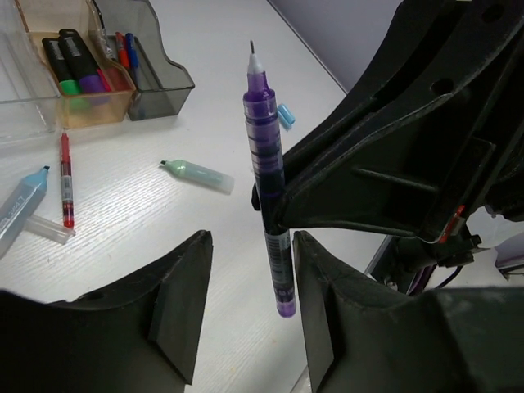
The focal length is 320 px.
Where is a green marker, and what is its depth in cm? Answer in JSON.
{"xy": [181, 168], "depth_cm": 42.2}
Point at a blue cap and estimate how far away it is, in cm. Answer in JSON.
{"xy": [286, 118], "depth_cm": 57.4}
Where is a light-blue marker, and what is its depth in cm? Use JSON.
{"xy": [22, 202], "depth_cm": 31.1}
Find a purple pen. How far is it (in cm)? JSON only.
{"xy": [260, 112], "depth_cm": 8.9}
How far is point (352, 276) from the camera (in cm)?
9.0
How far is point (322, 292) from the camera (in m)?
0.08
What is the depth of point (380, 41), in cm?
70.3
